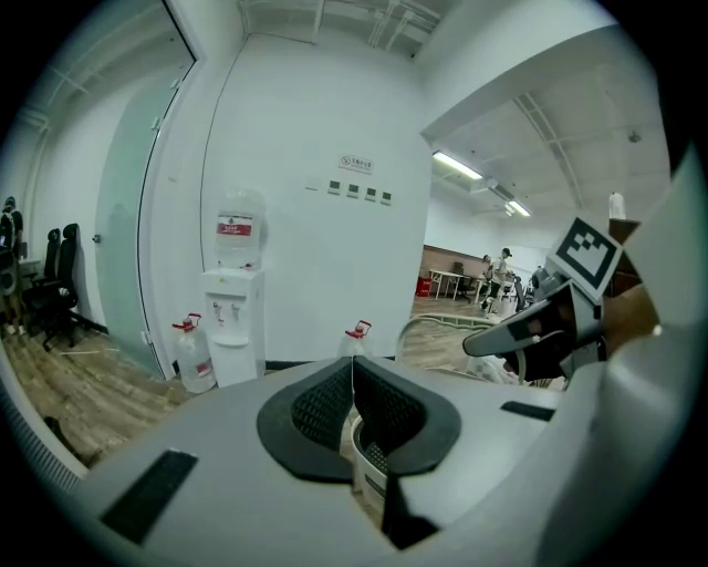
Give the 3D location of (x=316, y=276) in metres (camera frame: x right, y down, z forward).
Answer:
(-0.244, -0.033, 1.101)

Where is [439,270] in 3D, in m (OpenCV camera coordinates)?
(2.426, -0.294, 4.377)

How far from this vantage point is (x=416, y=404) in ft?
0.20

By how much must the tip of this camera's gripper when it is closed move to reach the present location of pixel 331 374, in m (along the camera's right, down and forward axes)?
(-0.020, -0.001, -0.024)

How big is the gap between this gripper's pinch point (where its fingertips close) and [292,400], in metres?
0.06

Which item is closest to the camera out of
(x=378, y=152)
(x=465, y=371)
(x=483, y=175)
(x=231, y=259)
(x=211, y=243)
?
(x=231, y=259)

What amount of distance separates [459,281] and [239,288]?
5.22 meters

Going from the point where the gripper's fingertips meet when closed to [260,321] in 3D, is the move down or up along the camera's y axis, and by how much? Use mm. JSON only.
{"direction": "down", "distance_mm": 210}

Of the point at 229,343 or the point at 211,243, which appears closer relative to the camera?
the point at 229,343

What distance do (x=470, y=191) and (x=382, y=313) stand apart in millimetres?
3953

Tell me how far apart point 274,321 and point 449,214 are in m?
4.58

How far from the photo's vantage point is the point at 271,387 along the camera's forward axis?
69 millimetres

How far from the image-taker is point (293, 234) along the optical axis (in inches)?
39.53

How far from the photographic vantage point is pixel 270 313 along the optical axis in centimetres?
107.1

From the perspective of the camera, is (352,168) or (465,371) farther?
(465,371)

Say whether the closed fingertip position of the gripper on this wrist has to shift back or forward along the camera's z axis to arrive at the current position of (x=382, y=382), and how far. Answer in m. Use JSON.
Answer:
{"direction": "back", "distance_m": 0.029}

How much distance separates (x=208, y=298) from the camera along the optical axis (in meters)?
0.71

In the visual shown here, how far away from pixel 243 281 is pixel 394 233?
1.02 metres

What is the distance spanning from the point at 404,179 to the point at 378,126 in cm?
45.2

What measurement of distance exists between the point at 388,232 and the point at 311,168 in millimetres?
680

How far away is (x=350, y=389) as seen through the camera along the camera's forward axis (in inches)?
3.88

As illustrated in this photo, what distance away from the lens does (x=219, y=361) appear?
781 millimetres

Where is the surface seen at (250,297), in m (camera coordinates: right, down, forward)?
(-0.530, 0.083, 0.779)

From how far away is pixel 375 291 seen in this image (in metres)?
1.24

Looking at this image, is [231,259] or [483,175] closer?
[231,259]

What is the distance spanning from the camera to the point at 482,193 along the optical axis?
3.18 meters

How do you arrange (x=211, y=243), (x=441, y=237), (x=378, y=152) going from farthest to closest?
(x=441, y=237) > (x=378, y=152) > (x=211, y=243)
